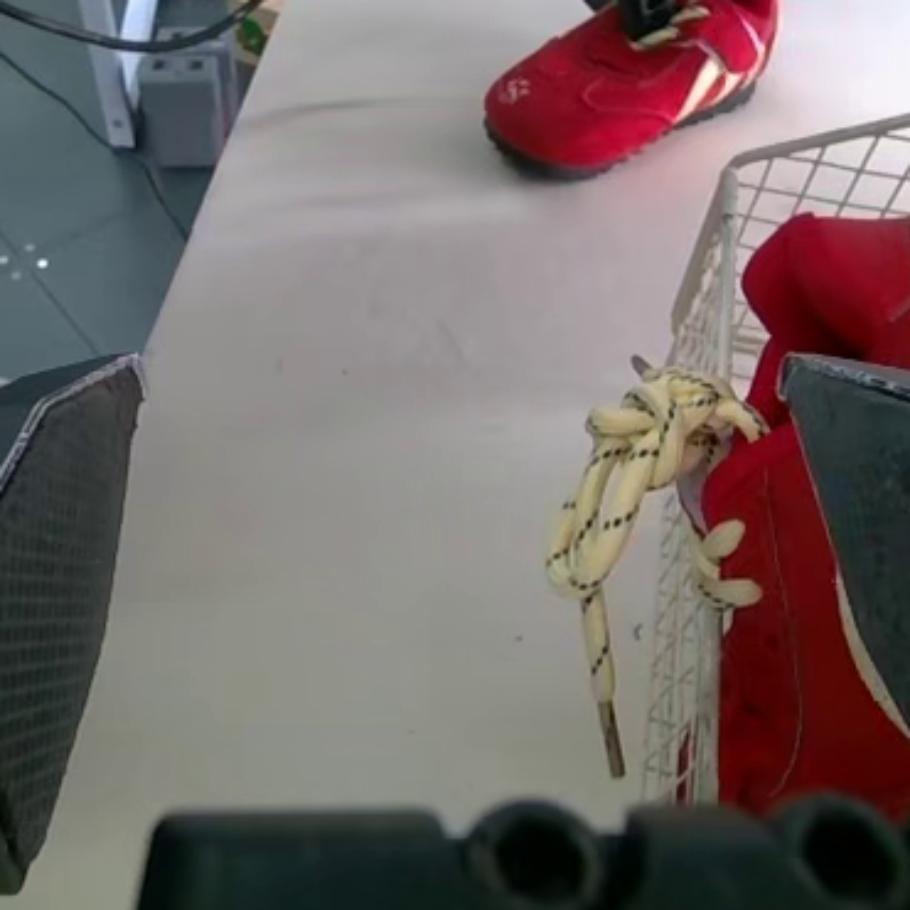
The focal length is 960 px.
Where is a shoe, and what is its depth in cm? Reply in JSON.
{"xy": [593, 94], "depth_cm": 42.5}
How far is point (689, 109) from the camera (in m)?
0.44
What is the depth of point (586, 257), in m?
0.41
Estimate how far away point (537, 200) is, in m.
0.43
